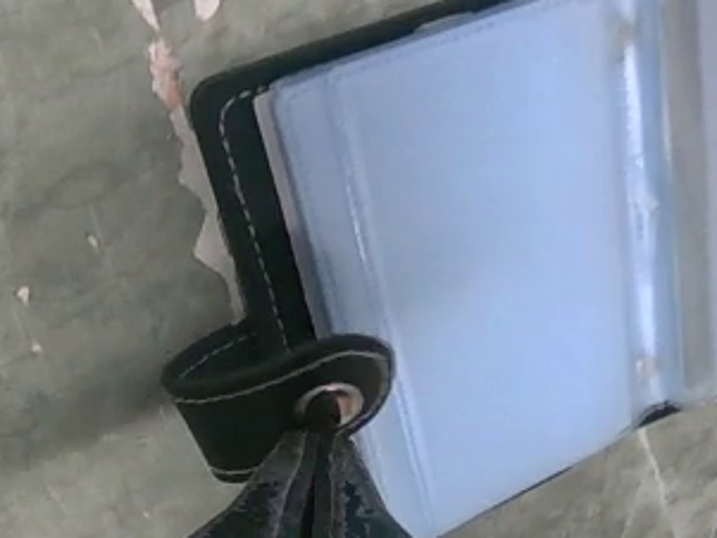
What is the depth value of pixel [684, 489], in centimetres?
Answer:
About 23.0 centimetres.
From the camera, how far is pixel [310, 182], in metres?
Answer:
About 0.151 metres.
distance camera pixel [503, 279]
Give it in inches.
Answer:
About 6.8 inches.
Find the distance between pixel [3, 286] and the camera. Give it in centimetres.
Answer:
About 14.3 centimetres.
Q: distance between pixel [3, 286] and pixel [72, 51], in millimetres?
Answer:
About 37 millimetres.
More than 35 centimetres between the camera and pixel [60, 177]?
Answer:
No.
